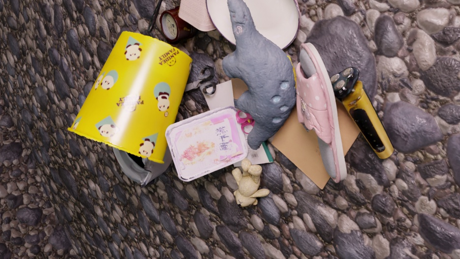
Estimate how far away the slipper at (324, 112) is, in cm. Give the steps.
Opposite edges: (311, 43), (332, 179)
Physical size across the line of sight ≈ 24.6 cm
Size in the image = √((332 - 311)² + (179 - 43)²) = 138 px
Focal length ≈ 450 px
Distance from the camera = focal length × physical size / size in the image = 450 × 24.6 / 138 = 80.2 cm
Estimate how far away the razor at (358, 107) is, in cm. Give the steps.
Opposite edges: (343, 69), (383, 159)
Physical size across the line of sight ≈ 16.8 cm
Size in the image = √((383 - 343)² + (159 - 69)²) = 98 px
Distance from the camera = focal length × physical size / size in the image = 450 × 16.8 / 98 = 77.1 cm
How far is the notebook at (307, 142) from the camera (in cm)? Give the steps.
Opposite edges: (341, 104), (294, 164)
Physical size across the line of sight ≈ 15.2 cm
Size in the image = √((341 - 294)² + (164 - 104)²) = 76 px
Distance from the camera = focal length × physical size / size in the image = 450 × 15.2 / 76 = 90.0 cm
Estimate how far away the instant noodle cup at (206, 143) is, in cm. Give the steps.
Opposite edges: (171, 155), (242, 130)
Physical size across the line of sight ≈ 17.4 cm
Size in the image = √((242 - 171)² + (155 - 130)²) = 75 px
Distance from the camera = focal length × physical size / size in the image = 450 × 17.4 / 75 = 104.4 cm
